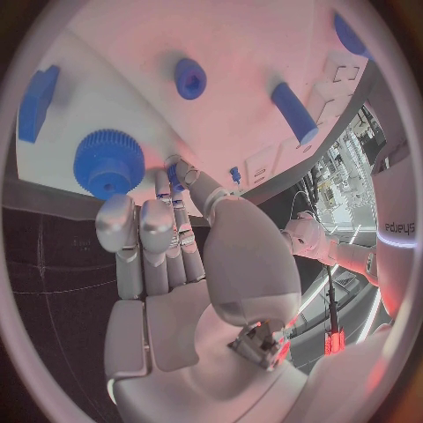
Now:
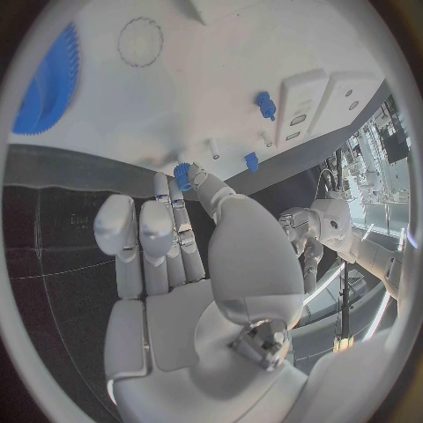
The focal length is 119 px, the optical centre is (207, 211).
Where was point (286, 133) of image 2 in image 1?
[253, 179]
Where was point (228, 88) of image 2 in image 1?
[212, 171]
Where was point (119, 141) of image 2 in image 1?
[149, 199]
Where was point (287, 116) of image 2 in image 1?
[250, 174]
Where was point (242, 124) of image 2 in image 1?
[221, 182]
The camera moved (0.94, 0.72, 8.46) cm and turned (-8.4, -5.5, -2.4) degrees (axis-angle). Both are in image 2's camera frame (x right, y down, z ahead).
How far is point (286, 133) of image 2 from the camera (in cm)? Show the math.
In image 1: (253, 179)
Lens distortion: too large to triangulate
Depth ≈ 13.3 cm
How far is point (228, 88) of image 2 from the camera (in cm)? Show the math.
In image 1: (212, 171)
Lens distortion: too large to triangulate
Depth ≈ 7.2 cm
